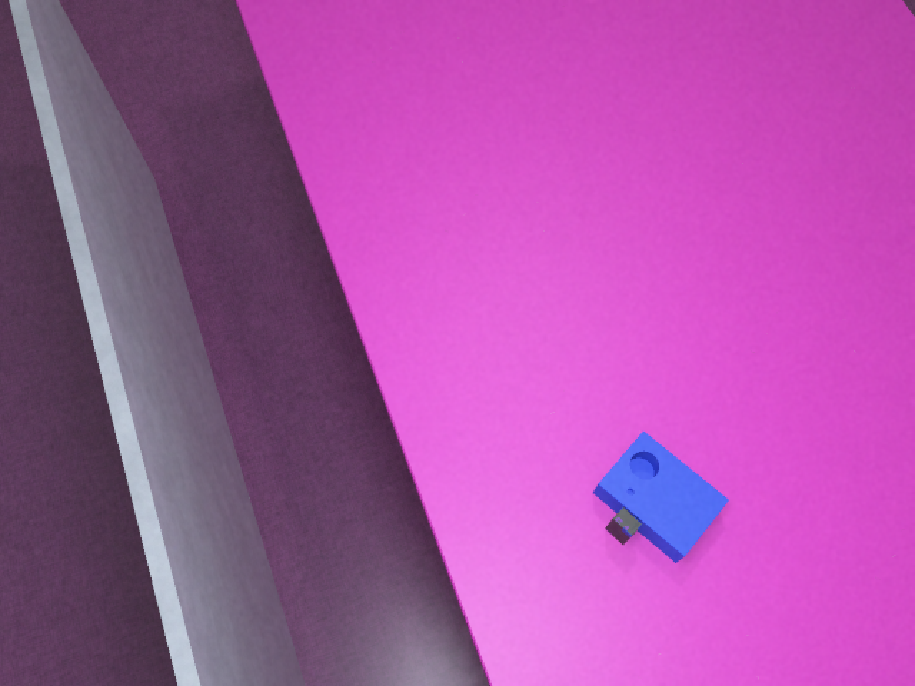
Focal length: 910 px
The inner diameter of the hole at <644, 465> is 0.03 m.
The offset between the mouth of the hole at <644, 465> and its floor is 0.03 m.
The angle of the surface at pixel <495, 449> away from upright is 90°.
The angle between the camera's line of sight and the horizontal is 67°.
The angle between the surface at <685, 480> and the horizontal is 0°.
